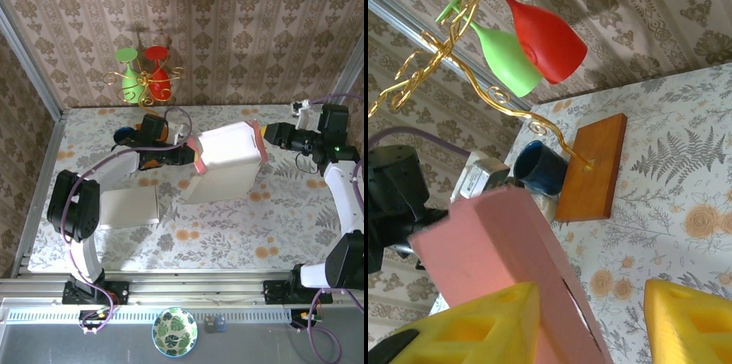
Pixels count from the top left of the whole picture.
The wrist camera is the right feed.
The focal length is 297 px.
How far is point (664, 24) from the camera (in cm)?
47.5
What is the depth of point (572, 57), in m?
0.439
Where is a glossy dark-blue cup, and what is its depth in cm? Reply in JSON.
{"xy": [539, 167], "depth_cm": 55.8}
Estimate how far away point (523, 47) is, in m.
0.433
